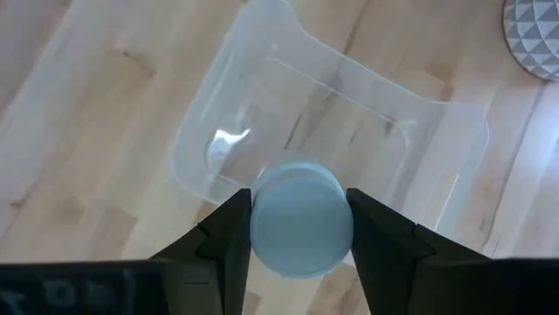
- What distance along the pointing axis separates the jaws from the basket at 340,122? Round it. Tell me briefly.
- 17 centimetres or so.
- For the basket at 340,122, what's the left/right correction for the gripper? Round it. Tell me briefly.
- That's 5 centimetres right.
